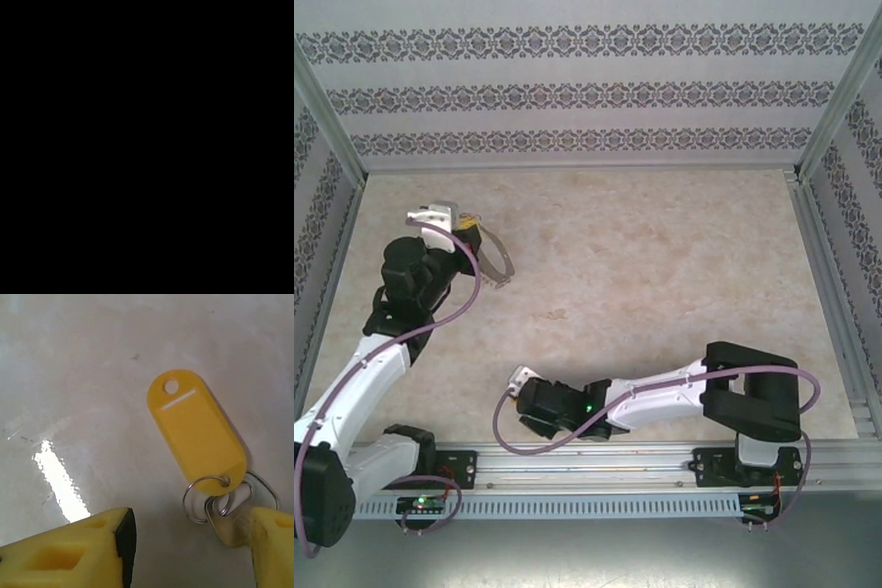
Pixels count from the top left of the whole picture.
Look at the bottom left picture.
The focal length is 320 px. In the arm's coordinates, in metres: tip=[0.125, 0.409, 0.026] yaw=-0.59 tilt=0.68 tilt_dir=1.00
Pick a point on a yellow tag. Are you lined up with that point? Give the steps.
Yellow tag: at (194, 426)
Spot straight below the gripper: (192, 517)
Error right in the picture ≈ 0.001 m
Error up in the picture ≈ 0.031 m
Picture right, in the arm's axes = (cos(yaw), sin(yaw)) = (cos(-0.59), sin(-0.59)) = (0.831, -0.556)
Picture up, in the arm's axes = (-sin(yaw), cos(yaw)) = (0.556, 0.831)
Move = error right · picture right + error up · picture up = 0.001 · (0.831, -0.556) + 0.031 · (0.556, 0.831) = (0.018, 0.025) m
New position = tip + move = (0.125, 0.409) + (0.018, 0.025) = (0.143, 0.434) m
Length of the move = √(0.018² + 0.025²) = 0.031 m
Lined up (within 0.02 m)? 0.031 ≥ 0.02, so no
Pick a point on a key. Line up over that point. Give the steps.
Key: at (232, 523)
Spot straight below the gripper: (192, 517)
Error right in the picture ≈ 0.013 m
Error up in the picture ≈ -0.002 m
Picture right, in the arm's axes = (cos(yaw), sin(yaw)) = (cos(-0.59), sin(-0.59)) = (0.831, -0.556)
Picture up, in the arm's axes = (-sin(yaw), cos(yaw)) = (0.556, 0.831)
Move = error right · picture right + error up · picture up = 0.013 · (0.831, -0.556) + (-0.002) · (0.556, 0.831) = (0.010, -0.009) m
New position = tip + move = (0.125, 0.409) + (0.010, -0.009) = (0.135, 0.400) m
Length of the move = √(0.010² + (-0.009)²) = 0.013 m
Lined up already (within 0.02 m)? 0.013 < 0.02, so yes
